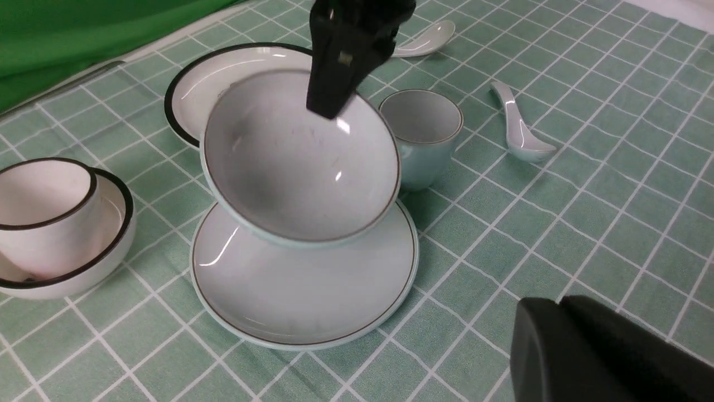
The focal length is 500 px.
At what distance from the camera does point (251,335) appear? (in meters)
~0.348 m
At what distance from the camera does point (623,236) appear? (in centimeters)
~44.3 cm
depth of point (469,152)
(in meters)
~0.505 m
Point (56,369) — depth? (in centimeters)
~34.9 cm
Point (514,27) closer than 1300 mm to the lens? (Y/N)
Y
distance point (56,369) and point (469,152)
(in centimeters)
~39.3 cm
